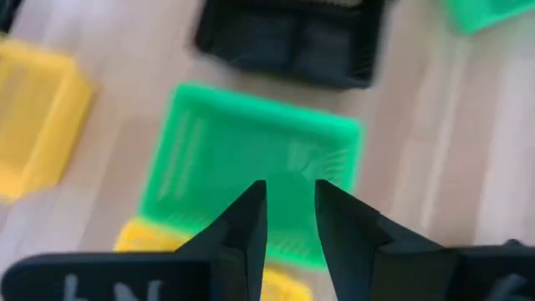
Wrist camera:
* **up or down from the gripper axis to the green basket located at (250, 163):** down
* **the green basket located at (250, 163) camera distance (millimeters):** 293
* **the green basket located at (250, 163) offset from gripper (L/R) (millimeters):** 30 to the left
